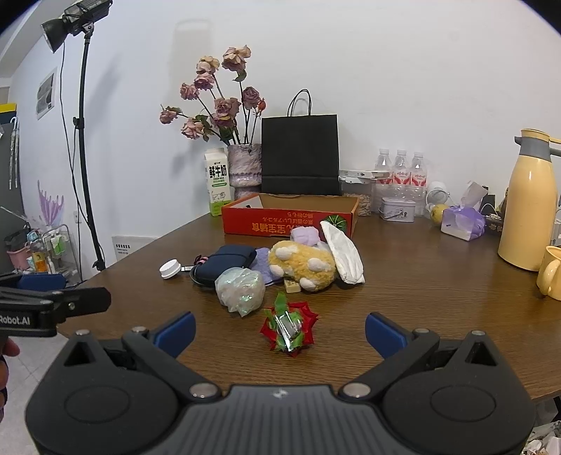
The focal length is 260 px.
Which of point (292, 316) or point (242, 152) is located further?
point (242, 152)

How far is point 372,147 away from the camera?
0.804m

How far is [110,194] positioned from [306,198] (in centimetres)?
110.4

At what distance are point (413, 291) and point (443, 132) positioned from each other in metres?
0.684

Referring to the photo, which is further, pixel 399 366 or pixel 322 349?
pixel 322 349

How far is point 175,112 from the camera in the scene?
0.759m

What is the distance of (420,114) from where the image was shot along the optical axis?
0.708 meters

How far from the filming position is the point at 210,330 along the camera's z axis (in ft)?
1.002

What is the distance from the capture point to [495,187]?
0.702 metres

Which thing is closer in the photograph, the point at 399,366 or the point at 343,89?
the point at 399,366

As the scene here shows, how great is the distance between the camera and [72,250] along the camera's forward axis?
144.8cm

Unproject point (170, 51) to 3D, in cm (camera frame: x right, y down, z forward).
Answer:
(-49.9, -90.6, 82.7)

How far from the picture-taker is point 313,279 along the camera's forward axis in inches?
14.25

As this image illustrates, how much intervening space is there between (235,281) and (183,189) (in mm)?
889

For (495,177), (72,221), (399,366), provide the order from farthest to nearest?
1. (72,221)
2. (495,177)
3. (399,366)

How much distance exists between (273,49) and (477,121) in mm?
788

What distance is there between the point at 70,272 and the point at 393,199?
2046mm

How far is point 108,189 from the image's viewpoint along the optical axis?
117.6cm

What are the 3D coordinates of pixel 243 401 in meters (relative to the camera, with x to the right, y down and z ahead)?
(-0.008, 0.033, 0.051)

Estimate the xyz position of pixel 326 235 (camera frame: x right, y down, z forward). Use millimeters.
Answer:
(69, -27, 400)

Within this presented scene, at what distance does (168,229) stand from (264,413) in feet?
4.058

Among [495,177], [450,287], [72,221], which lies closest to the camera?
[450,287]

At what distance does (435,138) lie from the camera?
0.722 metres
